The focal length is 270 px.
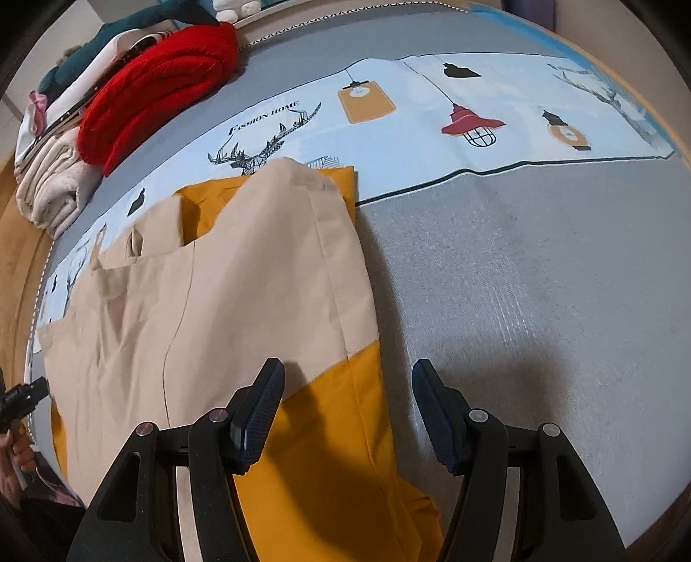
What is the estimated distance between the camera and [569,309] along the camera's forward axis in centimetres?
13.6

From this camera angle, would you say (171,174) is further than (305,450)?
Yes

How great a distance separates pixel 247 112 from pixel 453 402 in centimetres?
48.6

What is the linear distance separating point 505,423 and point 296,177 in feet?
0.704

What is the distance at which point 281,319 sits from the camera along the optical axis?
0.494 feet

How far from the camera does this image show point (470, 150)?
0.668 feet

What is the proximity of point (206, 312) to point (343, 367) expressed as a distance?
0.092 meters

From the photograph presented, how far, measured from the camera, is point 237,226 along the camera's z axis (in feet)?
0.557

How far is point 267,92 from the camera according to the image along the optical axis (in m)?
0.369

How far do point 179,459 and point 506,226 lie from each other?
9.09 inches

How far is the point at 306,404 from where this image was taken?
0.439ft

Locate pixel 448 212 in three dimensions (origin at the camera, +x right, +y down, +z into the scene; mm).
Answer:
(78, -63, 187)

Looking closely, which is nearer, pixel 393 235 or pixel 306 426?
pixel 306 426

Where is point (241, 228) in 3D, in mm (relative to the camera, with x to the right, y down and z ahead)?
(-70, -44, 166)

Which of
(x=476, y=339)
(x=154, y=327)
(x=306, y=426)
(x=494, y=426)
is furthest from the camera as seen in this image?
(x=154, y=327)

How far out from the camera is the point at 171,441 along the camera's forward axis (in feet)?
0.208

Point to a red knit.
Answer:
(160,82)

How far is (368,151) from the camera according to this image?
233 millimetres
